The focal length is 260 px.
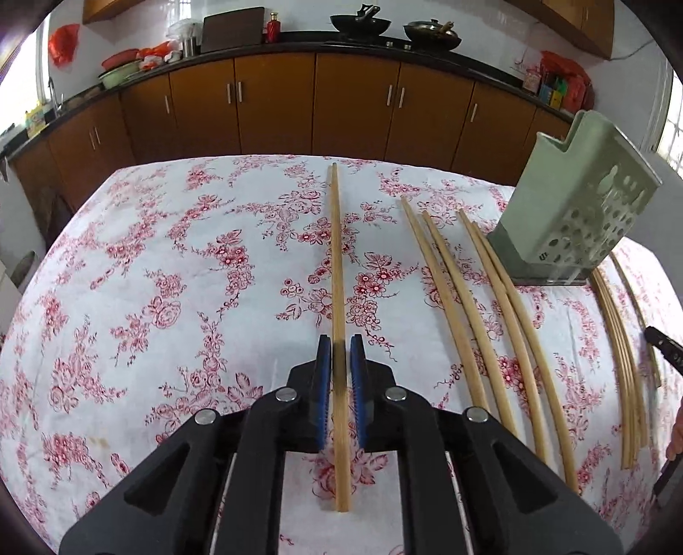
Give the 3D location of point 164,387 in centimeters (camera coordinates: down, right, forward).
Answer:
(5.7, -9.1, 10.5)

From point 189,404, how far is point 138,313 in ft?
0.234

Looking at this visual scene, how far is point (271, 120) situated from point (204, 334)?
4.219 ft

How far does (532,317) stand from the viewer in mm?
154

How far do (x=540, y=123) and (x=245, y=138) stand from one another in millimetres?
1632

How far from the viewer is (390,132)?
115.0cm

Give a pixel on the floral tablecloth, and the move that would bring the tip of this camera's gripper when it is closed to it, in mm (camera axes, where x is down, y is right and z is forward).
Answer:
(170, 299), offset (-21, -106, 9)

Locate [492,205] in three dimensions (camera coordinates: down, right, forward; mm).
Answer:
(-77, 162, 240)

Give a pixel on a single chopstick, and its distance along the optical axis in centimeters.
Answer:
(337, 255), 17.0 centimeters

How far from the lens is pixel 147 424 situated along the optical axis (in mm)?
90

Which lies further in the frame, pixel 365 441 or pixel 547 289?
pixel 547 289

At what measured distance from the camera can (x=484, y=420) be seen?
6.0cm

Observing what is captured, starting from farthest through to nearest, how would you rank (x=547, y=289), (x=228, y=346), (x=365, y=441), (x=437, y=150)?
(x=437, y=150)
(x=547, y=289)
(x=228, y=346)
(x=365, y=441)

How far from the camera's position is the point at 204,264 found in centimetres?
16.0

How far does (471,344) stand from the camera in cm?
13.9

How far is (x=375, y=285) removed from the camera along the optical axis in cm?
16.1

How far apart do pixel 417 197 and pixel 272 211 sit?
128mm

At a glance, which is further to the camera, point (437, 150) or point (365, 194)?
point (437, 150)

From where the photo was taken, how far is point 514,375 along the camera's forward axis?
0.126m

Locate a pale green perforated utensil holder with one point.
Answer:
(576, 205)
